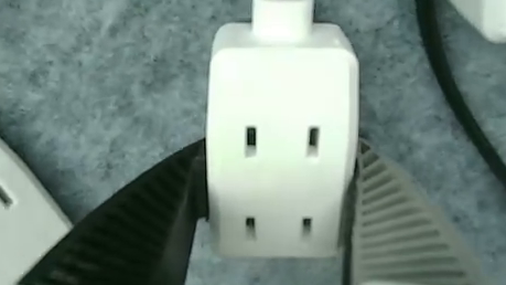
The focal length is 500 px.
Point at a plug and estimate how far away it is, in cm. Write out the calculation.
Pixel: (284, 71)
Edge pixels: (207, 124), (357, 124)
Apparent size = 357 − 207 = 150 px
Physical size ≈ 3.0 cm
Depth = focal length × physical size / apparent size = 500 × 3.0 / 150 = 10.0 cm
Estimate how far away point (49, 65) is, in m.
0.113
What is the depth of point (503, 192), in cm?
12.5
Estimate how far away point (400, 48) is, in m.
0.108
